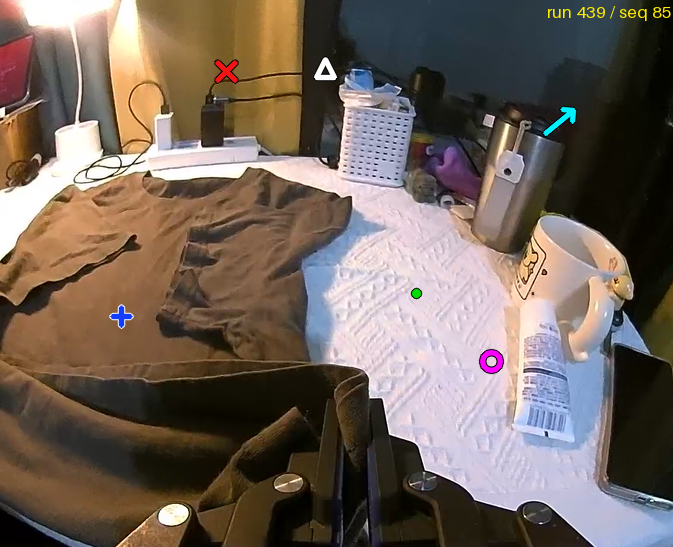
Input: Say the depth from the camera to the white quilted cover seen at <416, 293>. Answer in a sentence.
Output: The camera is separated from the white quilted cover seen at <416, 293> by 32.2 centimetres.
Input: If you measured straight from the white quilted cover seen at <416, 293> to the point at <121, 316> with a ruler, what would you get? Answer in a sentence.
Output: A string stretched from the white quilted cover seen at <416, 293> to the point at <121, 316> would measure 25.7 centimetres.
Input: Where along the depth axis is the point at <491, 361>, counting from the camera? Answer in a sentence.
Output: Relative to the camera, the point at <491, 361> sits at a depth of 25.9 centimetres.
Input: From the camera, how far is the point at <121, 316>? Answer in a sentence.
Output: Relative to the camera, the point at <121, 316> sits at a depth of 25.9 centimetres.
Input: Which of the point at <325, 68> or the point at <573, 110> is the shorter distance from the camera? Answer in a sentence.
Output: Between the point at <573, 110> and the point at <325, 68>, the nearer to the camera turns out to be the point at <325, 68>.
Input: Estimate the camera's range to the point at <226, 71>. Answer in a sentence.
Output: The point at <226, 71> appears at a camera distance of 52.5 centimetres.
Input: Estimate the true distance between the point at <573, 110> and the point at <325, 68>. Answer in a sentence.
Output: The distance from the point at <573, 110> to the point at <325, 68> is 60.5 centimetres.
